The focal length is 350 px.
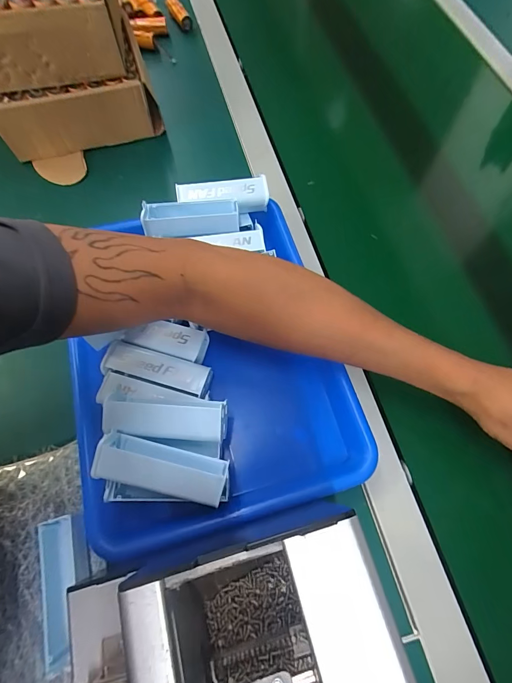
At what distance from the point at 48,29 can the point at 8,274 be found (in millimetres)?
343

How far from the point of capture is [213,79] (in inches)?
22.02

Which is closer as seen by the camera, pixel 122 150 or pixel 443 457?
pixel 443 457

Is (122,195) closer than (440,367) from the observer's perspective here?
No

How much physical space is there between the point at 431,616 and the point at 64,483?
332 mm

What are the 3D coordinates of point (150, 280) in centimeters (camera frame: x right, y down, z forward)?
(-7.3, -4.2, 24.0)

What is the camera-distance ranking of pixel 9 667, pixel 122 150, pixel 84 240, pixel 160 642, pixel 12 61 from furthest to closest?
pixel 122 150 > pixel 12 61 > pixel 9 667 > pixel 84 240 > pixel 160 642

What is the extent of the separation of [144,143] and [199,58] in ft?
0.688

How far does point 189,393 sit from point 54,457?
0.138 m

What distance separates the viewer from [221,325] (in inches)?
11.27

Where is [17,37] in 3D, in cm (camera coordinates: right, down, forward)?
(-24.6, -31.5, 35.9)

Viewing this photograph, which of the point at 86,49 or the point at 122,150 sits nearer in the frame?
the point at 86,49

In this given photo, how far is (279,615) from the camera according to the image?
0.232 m

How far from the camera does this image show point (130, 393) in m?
0.321

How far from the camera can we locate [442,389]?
0.284 meters

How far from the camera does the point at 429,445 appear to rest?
400mm

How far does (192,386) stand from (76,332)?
12.2cm

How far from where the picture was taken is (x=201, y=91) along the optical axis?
1.928ft

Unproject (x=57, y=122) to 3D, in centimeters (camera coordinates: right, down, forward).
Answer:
(-24.6, -27.2, 43.1)

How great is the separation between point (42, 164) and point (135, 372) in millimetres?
349

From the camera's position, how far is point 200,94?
59.1 cm

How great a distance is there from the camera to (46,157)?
46.4cm

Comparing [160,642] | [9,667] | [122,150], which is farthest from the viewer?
[122,150]
